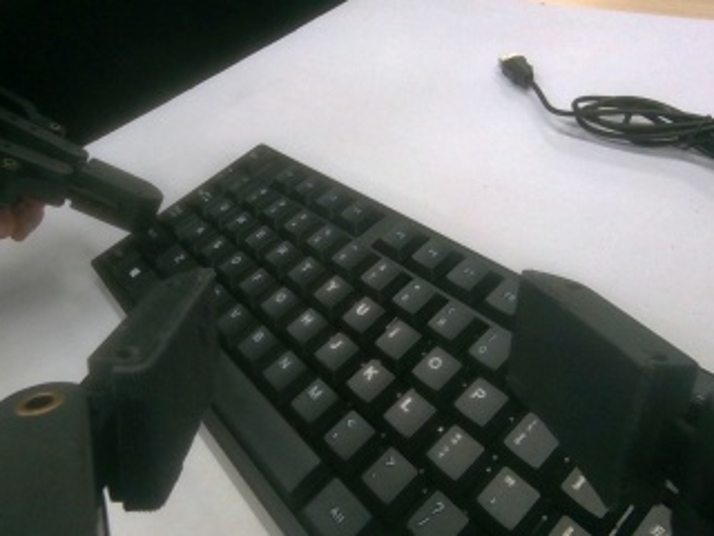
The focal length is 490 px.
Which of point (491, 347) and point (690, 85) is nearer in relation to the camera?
point (491, 347)

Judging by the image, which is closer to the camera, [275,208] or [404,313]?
[404,313]

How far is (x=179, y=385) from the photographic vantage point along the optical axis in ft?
0.237

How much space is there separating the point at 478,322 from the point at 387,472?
0.064 m

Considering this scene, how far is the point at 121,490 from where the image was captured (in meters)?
0.064

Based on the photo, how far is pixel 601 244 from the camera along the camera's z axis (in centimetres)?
22.5

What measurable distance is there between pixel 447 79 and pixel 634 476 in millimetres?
325

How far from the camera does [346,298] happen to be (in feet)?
0.654

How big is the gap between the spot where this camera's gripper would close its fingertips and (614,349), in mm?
54

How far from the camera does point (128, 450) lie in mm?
63

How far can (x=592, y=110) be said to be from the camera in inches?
10.99

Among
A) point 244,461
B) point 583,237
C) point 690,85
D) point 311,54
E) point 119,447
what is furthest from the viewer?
point 311,54

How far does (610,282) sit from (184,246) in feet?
0.658

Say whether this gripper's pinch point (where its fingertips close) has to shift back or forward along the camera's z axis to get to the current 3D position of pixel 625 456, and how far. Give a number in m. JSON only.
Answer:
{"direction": "back", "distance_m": 0.040}

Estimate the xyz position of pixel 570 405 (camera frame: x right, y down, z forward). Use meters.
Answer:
(0.036, 0.023, 0.085)

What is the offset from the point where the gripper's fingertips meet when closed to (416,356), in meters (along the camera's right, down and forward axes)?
(0.021, 0.023, 0.066)

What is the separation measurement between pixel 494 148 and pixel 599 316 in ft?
0.732

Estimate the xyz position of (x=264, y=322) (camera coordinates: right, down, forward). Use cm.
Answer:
(-4.0, 2.3, 20.3)

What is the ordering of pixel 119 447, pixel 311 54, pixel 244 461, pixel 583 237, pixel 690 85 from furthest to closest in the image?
pixel 311 54
pixel 690 85
pixel 583 237
pixel 244 461
pixel 119 447

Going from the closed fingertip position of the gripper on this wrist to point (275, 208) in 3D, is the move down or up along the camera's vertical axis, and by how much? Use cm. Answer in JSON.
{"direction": "up", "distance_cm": 3.9}

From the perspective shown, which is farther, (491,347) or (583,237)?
(583,237)

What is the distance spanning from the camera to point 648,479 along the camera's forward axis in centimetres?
7.3

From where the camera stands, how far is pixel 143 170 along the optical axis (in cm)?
34.1

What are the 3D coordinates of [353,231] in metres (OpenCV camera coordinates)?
(-0.002, -0.017, 0.227)

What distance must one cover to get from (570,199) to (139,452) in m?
0.235

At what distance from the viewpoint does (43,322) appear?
0.825ft

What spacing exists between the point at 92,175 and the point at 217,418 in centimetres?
13.5
